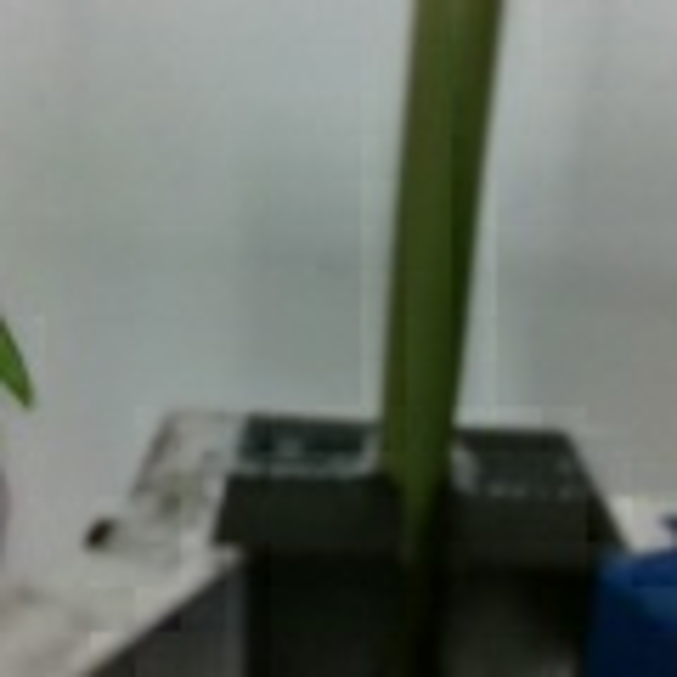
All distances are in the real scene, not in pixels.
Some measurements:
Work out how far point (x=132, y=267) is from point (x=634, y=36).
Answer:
Roughly 15.6 centimeters
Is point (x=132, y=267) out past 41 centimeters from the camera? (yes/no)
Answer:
No
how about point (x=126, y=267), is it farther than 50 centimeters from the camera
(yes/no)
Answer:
No
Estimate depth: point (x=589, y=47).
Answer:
Roughly 23.8 centimeters
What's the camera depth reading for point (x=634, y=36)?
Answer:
Roughly 23.7 centimeters
